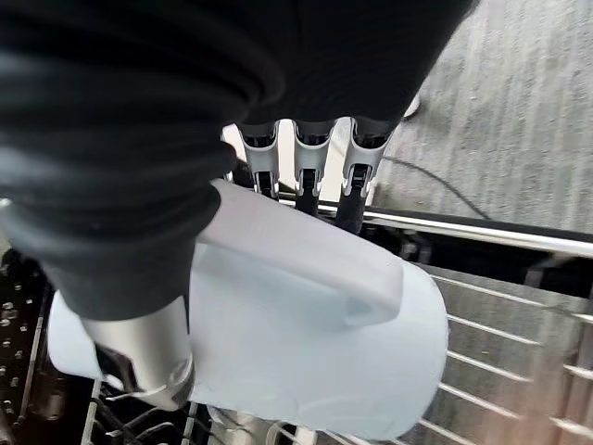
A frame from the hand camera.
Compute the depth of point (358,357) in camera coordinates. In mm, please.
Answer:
Close to 112 mm.
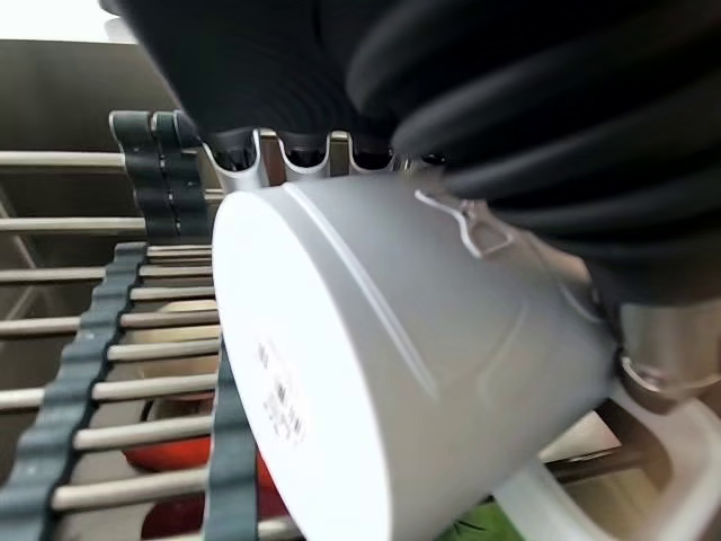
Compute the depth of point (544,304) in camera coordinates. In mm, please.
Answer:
Close to 74 mm.
